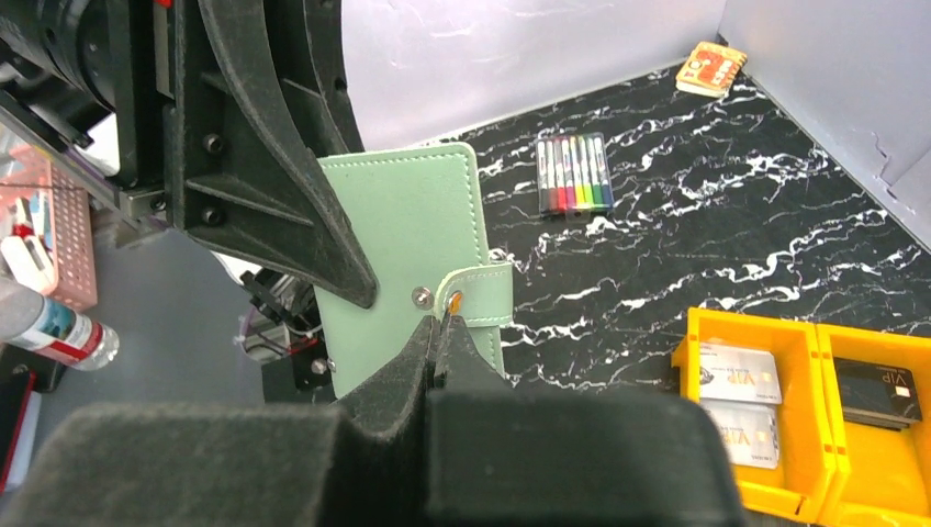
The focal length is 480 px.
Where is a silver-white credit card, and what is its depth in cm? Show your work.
Position in the image: (738, 368)
Opposite edges: (739, 401), (742, 349)
Span in pixels = √((742 − 739)² + (401 − 349)²) = 52 px
Physical span ≈ 5.8 cm
Distance = focal length × physical span / span in pixels = 480 × 5.8 / 52 = 53.5 cm
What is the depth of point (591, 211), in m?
0.671
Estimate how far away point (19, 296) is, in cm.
55.0
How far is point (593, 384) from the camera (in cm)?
54.8
